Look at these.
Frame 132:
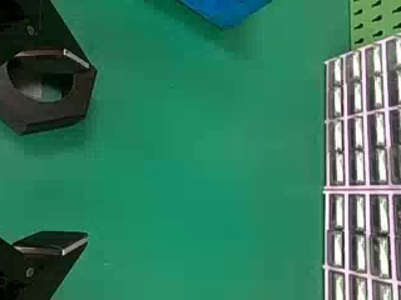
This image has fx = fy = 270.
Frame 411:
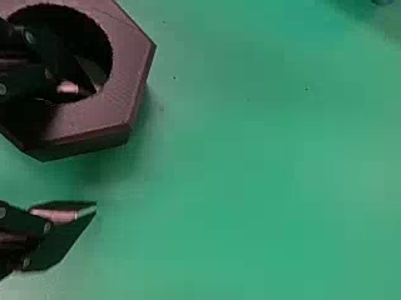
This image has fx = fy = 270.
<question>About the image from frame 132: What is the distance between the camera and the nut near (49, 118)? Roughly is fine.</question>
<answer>Roughly 0.24 m</answer>
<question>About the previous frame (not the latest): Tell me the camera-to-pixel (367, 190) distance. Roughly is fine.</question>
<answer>Roughly 0.53 m</answer>
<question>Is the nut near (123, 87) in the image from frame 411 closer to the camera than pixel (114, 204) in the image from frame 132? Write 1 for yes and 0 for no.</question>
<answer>1</answer>
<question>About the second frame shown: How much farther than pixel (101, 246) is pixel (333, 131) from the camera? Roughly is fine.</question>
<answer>Roughly 0.07 m</answer>
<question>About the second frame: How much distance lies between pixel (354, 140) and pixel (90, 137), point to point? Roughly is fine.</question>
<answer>Roughly 0.23 m</answer>
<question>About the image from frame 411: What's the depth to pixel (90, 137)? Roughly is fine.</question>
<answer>Roughly 0.14 m</answer>
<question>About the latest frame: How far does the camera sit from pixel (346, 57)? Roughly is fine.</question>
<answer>Roughly 0.26 m</answer>
